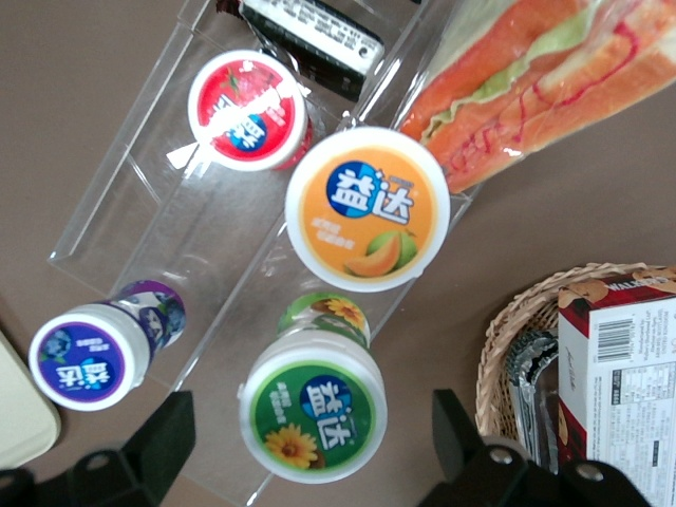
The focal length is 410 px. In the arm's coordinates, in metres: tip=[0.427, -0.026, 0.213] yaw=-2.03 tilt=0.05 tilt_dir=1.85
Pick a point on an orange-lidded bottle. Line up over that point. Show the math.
Orange-lidded bottle: pixel (367, 202)
Where the gripper would land: (317, 393)
Offset right in the picture ≈ 0.019 m
Offset up in the picture ≈ 0.072 m
Picture right, in the arm's axes = (cos(yaw), sin(yaw)) = (cos(-2.03), sin(-2.03)) = (-0.443, -0.896)
Picture up, in the arm's axes = (-sin(yaw), cos(yaw)) = (0.896, -0.443)
Move = offset right × picture right + offset up × picture up = 0.019 × (-0.443, -0.896) + 0.072 × (0.896, -0.443) = (0.056, -0.049) m
New position = tip + move = (0.427, -0.026) + (0.056, -0.049) = (0.483, -0.075) m
Length of the move = √(0.056² + (-0.049)²) = 0.074 m
Lined up to begin with (within 0.02 m)? 0.074 ≥ 0.02, so no
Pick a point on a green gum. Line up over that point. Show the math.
Green gum: pixel (315, 416)
Where the gripper would land: (317, 393)
Offset right in the picture ≈ 0.000 m
Offset up in the picture ≈ -0.004 m
Picture right, in the arm's axes = (cos(yaw), sin(yaw)) = (cos(-2.03), sin(-2.03)) = (-0.443, -0.896)
Picture up, in the arm's axes = (-sin(yaw), cos(yaw)) = (0.896, -0.443)
Move = offset right × picture right + offset up × picture up = 0.000 × (-0.443, -0.896) + (-0.004) × (0.896, -0.443) = (-0.004, 0.002) m
New position = tip + move = (0.427, -0.026) + (-0.004, 0.002) = (0.423, -0.024) m
Length of the move = √((-0.004)² + 0.002²) = 0.004 m
Lined up to begin with (within 0.02 m)? 0.004 < 0.02, so yes
